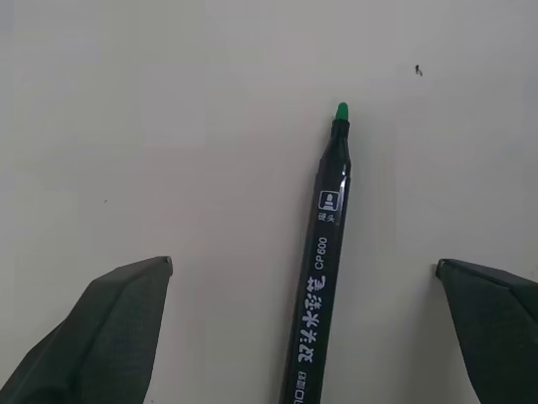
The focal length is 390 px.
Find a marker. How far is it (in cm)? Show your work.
Location: (312, 328)
Edge pixels: (297, 288), (334, 294)
Apparent size = √((334 - 297)² + (294 - 288)²) = 37 px
Physical size ≈ 1.0 cm
Depth = focal length · physical size / apparent size = 390 · 1.0 / 37 = 10.5 cm
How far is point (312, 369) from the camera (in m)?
0.101
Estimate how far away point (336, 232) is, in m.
0.106
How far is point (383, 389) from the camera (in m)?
0.109
